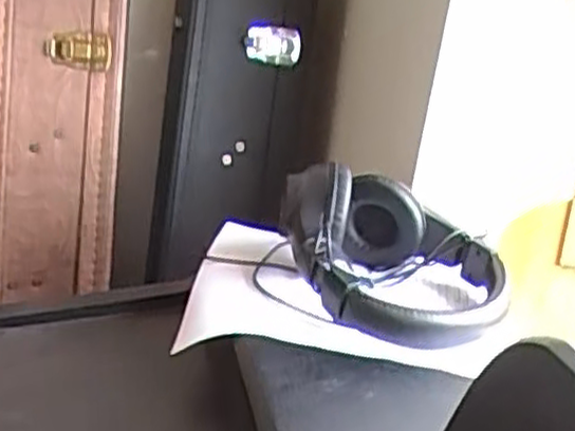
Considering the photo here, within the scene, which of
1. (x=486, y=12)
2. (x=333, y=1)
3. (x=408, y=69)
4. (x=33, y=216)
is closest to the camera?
(x=486, y=12)

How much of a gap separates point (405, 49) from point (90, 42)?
18.53 inches

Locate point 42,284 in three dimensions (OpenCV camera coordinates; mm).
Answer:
(-305, 86, 1012)

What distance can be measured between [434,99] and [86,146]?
0.463 meters

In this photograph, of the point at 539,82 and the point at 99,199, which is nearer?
the point at 539,82

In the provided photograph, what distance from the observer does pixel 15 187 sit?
1.005 meters

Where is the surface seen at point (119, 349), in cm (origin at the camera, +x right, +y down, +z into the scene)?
(-13.6, 10.9, 66.2)

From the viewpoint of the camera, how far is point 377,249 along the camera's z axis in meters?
0.722

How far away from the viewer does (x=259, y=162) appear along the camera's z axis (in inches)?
44.71

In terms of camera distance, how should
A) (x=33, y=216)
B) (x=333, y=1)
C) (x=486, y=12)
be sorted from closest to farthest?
(x=486, y=12), (x=33, y=216), (x=333, y=1)

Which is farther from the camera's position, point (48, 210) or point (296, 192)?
point (48, 210)

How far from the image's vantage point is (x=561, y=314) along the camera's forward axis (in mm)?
693

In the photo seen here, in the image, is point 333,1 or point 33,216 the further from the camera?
point 333,1

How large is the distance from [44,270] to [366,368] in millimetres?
574

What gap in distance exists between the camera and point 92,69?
1058 mm

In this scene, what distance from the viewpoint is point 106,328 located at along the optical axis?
698 millimetres

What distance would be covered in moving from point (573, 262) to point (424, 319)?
190mm

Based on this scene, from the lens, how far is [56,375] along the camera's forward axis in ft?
2.081

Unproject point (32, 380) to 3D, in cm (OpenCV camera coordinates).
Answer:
(-19.7, 12.7, 62.5)

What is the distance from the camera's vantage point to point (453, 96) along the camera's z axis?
828 mm

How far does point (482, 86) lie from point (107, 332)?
451 millimetres

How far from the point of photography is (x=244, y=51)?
42.38 inches

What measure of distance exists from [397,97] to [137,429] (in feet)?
2.763
